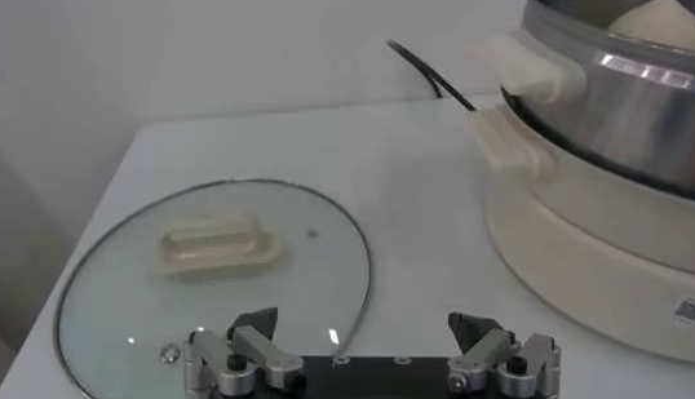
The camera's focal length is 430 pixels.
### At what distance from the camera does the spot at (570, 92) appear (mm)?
268 millimetres.

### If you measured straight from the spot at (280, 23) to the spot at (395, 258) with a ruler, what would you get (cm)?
36.5 centimetres.

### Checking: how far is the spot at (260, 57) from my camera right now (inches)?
23.8 inches.

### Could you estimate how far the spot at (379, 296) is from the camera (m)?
0.384 metres.

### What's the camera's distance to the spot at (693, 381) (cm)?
31.4 centimetres.

